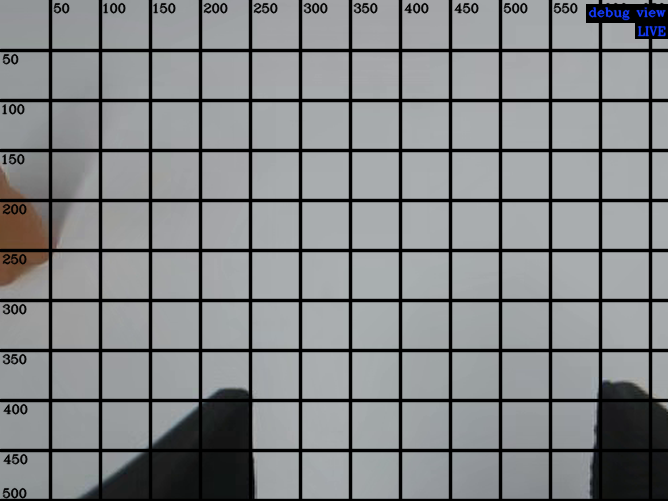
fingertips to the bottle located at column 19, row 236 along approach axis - 30.8 cm.
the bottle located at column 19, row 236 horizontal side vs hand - Left.
